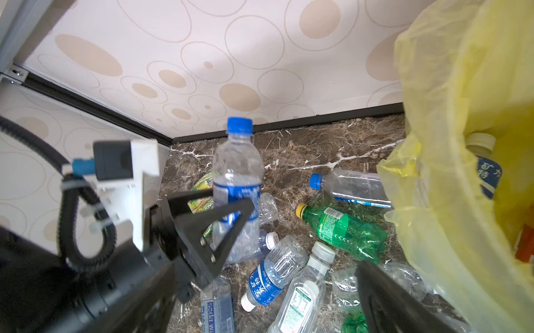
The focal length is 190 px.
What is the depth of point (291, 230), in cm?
41.7
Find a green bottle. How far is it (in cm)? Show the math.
Position in the image: (358, 237)
Edges: (296, 214), (381, 248)
Span in the image = √((381 - 296)² + (248 - 214)²) = 92 px
Real span ≈ 15.7 cm
Distance = focal length × real span / span in the image = 190 × 15.7 / 92 = 32.4 cm
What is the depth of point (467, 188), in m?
0.084
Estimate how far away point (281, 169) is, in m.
0.470
